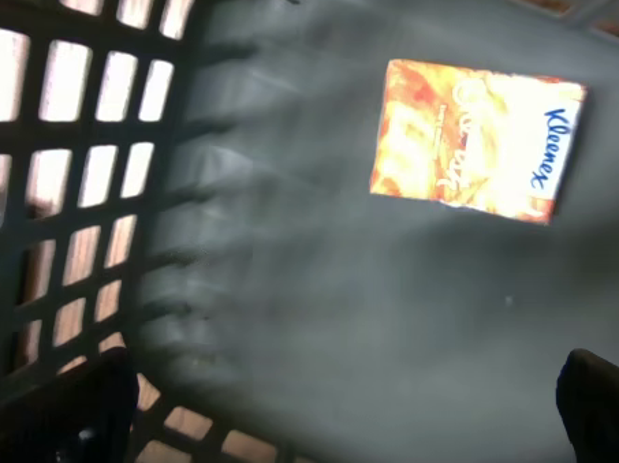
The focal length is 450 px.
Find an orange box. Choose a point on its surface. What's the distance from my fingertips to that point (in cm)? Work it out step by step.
Where the fingertips would meet: at (339, 374), depth ≈ 9.5 cm
Orange box: at (478, 126), depth ≈ 16.4 cm
Forward = object depth - fingertip depth = 16.4 - 9.5 = 6.9 cm
Right of the fingertips ≈ 5.1 cm
Down from the fingertips ≈ -6.8 cm
Straight-line distance = √(forward² + right² + down²) = √(6.9² + 5.1² + (-6.8)²) = 10.9 cm
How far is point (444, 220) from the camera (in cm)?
20.3
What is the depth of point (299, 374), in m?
0.23
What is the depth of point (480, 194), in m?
0.17
